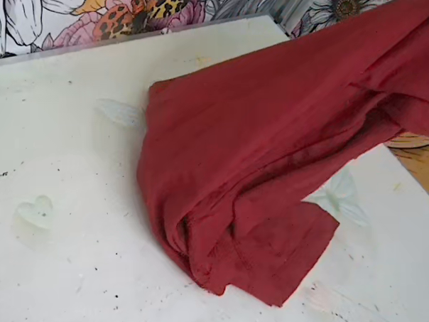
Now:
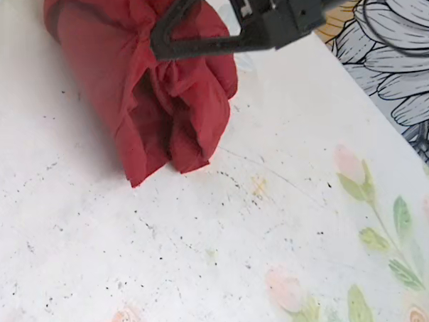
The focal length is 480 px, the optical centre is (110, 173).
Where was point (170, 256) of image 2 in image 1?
out of view
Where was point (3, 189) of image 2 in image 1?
[151, 297]
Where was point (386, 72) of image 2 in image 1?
out of view
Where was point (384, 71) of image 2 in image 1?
out of view
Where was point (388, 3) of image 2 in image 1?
out of view
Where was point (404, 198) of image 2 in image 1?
out of view
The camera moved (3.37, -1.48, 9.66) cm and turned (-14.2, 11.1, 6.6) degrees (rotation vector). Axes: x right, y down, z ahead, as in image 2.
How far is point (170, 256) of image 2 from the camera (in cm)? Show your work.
In image 1: out of view, so can't triangulate
Estimated depth ≈ 38.2 cm
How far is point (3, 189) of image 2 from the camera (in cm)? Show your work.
In image 1: (151, 297)
Lens distortion: small, but non-square pixels can throw off triangulation
Estimated depth ≈ 34.5 cm
